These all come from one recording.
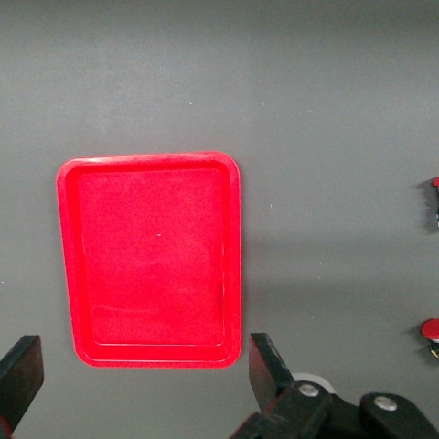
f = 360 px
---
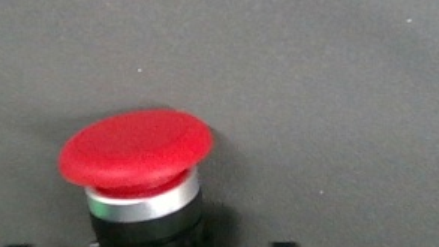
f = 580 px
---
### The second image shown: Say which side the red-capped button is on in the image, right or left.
left

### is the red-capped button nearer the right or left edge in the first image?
right

